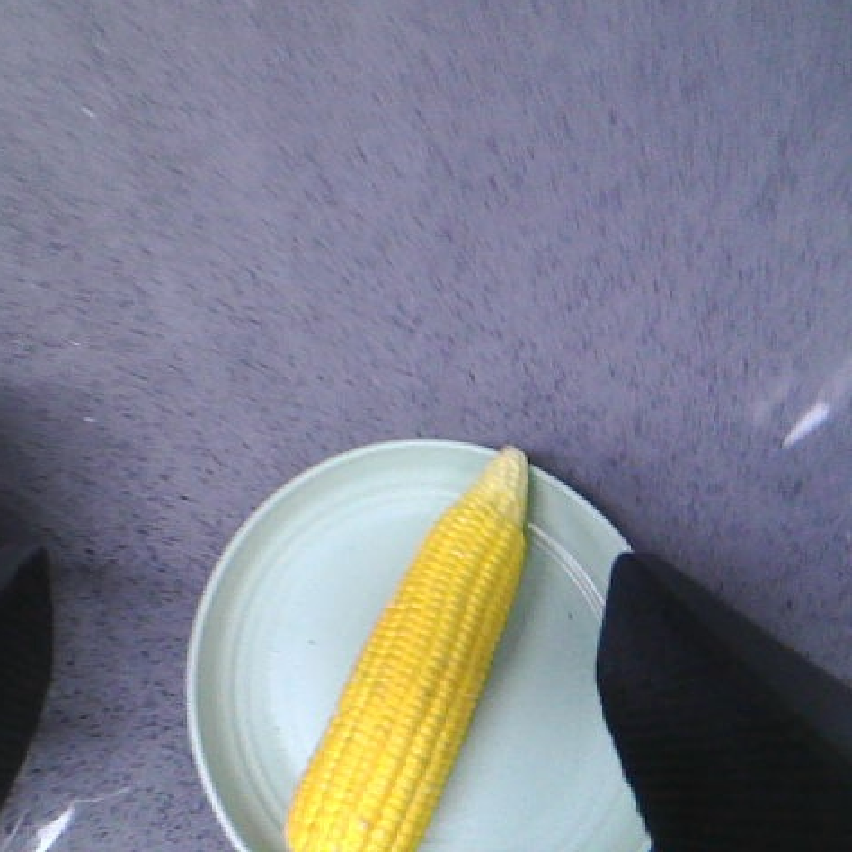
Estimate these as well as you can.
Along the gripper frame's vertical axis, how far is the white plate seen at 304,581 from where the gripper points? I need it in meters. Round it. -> down 0.15 m
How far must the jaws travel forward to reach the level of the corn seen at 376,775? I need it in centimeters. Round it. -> 15 cm
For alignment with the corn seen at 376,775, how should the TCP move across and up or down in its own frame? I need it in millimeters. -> right 16 mm and down 176 mm
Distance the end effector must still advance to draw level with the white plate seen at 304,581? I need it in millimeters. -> 240 mm
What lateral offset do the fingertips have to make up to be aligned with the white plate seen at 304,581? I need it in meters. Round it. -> left 0.01 m
